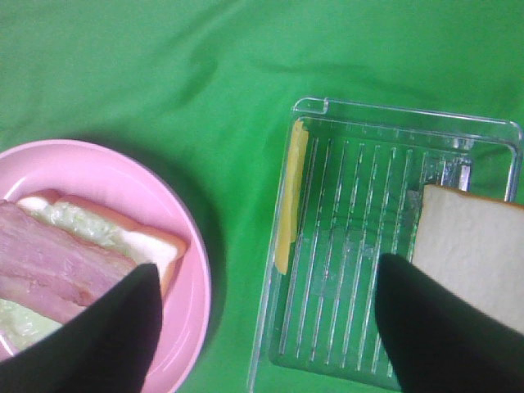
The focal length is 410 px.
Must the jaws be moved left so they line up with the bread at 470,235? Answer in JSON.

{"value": false}

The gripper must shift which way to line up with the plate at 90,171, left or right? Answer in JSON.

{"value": "left"}

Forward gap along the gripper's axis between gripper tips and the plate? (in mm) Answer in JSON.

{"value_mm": 189}

